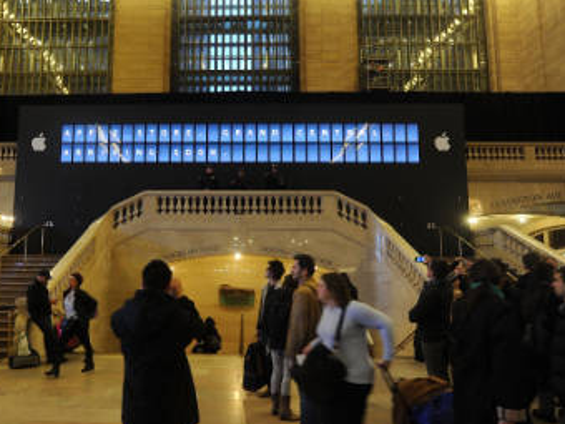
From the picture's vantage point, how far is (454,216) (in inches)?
613

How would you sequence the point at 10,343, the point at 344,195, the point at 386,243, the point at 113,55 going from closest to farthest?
the point at 10,343 → the point at 386,243 → the point at 344,195 → the point at 113,55

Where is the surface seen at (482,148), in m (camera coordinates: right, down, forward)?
(6.70, -2.13, 17.83)

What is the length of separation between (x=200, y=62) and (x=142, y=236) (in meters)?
14.6

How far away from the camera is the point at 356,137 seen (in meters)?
16.0

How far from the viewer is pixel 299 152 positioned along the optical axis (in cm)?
1572

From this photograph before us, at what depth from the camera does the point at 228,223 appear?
1300cm

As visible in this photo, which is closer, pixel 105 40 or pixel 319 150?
pixel 319 150

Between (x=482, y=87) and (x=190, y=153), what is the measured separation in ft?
56.7

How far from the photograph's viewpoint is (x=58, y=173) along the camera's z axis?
14716 millimetres

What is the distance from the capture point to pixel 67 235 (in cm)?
1435

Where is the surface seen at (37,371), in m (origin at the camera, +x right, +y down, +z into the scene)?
(-3.75, 2.44, 6.87)

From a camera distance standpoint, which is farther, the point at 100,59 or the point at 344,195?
the point at 100,59

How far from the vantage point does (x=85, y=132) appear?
15.1 m

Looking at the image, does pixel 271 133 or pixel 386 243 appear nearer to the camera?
pixel 386 243

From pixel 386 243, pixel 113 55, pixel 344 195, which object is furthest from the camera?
pixel 113 55

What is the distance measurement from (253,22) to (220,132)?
12.1 m

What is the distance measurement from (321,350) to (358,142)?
1318 cm

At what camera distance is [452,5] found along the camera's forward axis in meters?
26.7

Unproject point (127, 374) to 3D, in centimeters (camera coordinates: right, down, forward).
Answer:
(-81, 85, 240)

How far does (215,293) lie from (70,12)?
58.5ft

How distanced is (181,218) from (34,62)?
56.7 feet

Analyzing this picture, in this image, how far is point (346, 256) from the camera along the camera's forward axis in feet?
42.2
